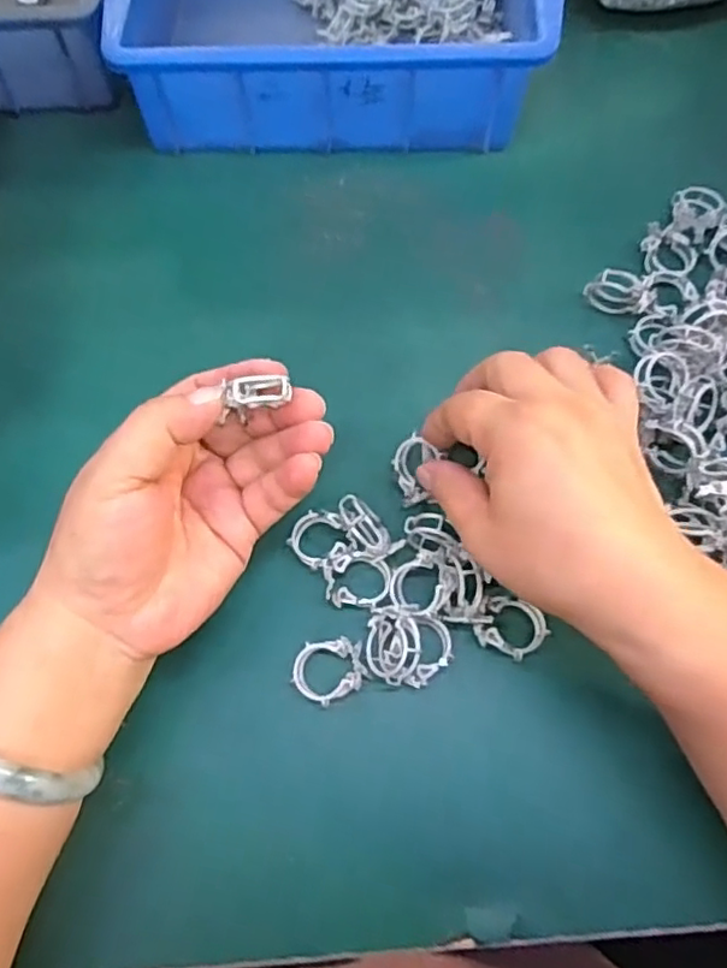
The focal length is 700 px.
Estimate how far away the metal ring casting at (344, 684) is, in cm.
29.5
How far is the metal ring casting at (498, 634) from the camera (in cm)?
29.6
